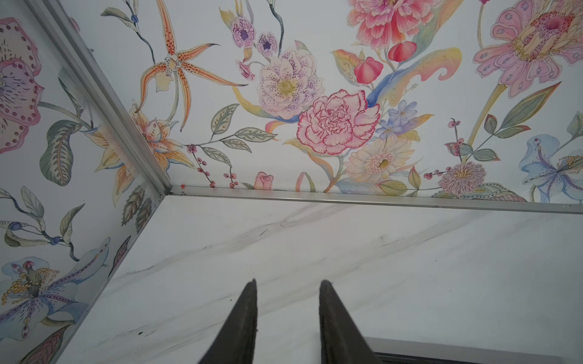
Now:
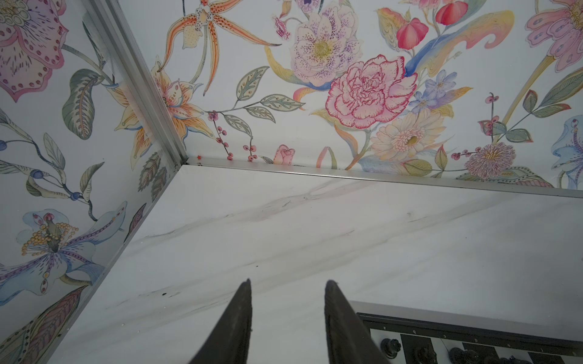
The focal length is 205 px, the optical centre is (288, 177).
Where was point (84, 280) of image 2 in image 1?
[67, 319]
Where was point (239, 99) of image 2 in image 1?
[214, 133]
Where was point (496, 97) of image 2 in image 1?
[457, 122]
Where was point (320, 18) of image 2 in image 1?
[281, 60]
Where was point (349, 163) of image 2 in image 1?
[326, 185]
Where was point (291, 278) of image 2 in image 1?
[263, 312]
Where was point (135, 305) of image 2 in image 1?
[112, 346]
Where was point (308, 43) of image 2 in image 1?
[272, 83]
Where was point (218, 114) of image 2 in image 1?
[196, 147]
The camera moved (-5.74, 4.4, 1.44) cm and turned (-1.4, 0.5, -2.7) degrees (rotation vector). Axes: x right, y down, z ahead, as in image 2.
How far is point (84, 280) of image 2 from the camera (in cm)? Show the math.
In image 1: (67, 319)
Lens distortion: small, but non-square pixels can throw off triangulation
Depth ≈ 35.1 cm
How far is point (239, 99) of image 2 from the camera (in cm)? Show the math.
In image 1: (214, 133)
Lens distortion: small
Corrected for the turn = (214, 133) rotated by (1.4, -0.5, 2.7) degrees = (214, 124)
Parallax in x = 214 - 239 = -25 px
Pixels from centre = 214 - 288 = -74 px
Depth = (focal length × move right - pixels from centre × move ahead) / parallax = (205 × (-5.74) - (-74) × 1.44) / (-25) = (-1176.7 - (-106.56)) / (-25) = -1070.14 / (-25) = 42.8 cm
